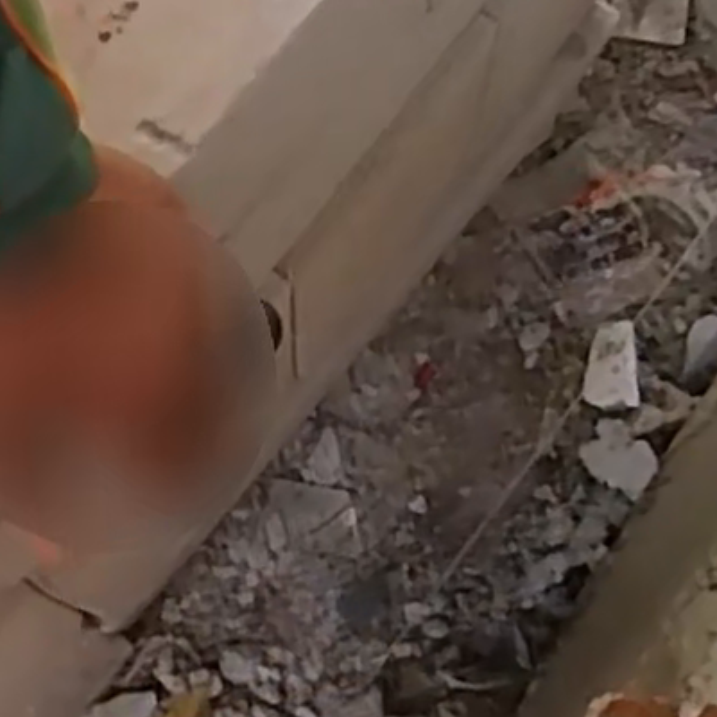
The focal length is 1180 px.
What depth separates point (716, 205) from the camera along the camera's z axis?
104.5 centimetres

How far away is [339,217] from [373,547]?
0.419 metres

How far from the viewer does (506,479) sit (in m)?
0.996

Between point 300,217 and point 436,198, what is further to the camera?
point 436,198

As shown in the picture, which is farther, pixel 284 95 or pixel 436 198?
pixel 436 198

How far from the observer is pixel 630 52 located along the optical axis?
1.126 m

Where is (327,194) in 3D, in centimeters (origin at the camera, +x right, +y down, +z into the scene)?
(-1.6, -8.4, 60.0)

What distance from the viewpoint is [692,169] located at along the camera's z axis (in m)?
1.091

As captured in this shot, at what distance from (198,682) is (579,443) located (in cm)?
36.4

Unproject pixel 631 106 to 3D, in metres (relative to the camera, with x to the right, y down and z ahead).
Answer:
(0.258, -0.238, 1.108)

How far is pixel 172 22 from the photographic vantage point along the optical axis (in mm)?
443

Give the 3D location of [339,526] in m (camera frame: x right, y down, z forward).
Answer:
(-0.016, 0.138, 0.991)

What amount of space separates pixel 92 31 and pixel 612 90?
0.768 m

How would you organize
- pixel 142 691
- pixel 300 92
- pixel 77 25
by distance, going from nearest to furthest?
pixel 77 25 → pixel 300 92 → pixel 142 691

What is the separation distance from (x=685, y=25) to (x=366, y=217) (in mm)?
605

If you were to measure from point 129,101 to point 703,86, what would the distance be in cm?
81.3

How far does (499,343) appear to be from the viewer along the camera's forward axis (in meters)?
1.028

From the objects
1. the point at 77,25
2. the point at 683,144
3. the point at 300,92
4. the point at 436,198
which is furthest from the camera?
the point at 683,144

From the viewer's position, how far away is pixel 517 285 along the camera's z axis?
1.040 meters

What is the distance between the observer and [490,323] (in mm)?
1030

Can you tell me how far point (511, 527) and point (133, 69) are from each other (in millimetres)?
637

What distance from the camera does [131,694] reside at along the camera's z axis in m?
0.940

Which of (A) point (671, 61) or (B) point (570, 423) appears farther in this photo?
(A) point (671, 61)
